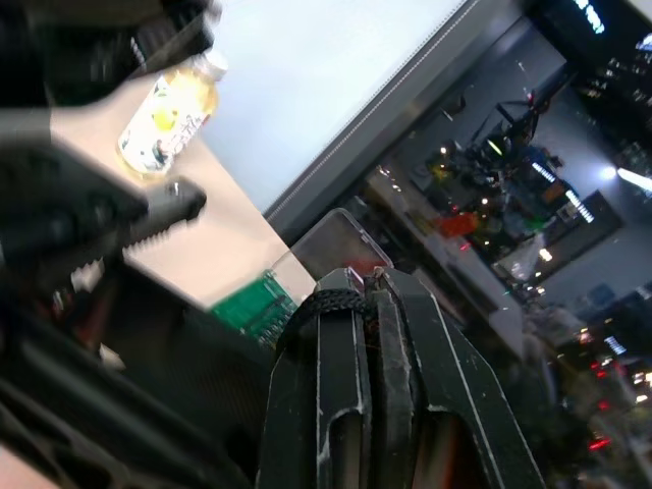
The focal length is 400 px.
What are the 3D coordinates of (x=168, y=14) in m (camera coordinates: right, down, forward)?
(-0.033, -0.049, 0.085)

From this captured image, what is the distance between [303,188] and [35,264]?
725 millimetres

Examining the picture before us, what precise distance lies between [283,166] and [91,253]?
73.2 centimetres

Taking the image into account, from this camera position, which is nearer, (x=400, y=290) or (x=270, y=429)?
(x=270, y=429)

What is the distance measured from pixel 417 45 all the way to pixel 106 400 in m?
0.730

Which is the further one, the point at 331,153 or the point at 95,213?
the point at 331,153

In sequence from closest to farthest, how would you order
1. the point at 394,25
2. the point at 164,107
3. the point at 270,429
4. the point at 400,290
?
the point at 270,429 → the point at 400,290 → the point at 164,107 → the point at 394,25

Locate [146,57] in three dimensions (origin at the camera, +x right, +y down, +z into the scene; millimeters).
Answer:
(-40, -43, 92)

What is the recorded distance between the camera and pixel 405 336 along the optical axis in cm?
6.9

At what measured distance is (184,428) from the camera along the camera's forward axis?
0.076 metres

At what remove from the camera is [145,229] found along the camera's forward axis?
0.365 ft

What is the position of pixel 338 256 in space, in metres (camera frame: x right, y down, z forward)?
(0.021, 0.016, 0.491)

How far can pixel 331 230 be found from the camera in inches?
19.26

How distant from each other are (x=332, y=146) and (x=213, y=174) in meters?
0.243

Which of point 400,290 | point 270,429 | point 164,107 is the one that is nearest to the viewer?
point 270,429

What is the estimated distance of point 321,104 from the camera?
2.476 ft

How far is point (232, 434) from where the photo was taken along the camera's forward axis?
79mm

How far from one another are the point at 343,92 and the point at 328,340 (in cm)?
73.3

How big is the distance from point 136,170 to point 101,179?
0.410 metres

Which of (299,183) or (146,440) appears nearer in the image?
(146,440)

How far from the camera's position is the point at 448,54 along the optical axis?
0.681m

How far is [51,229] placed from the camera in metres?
0.084

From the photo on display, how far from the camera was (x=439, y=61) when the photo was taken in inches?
26.97
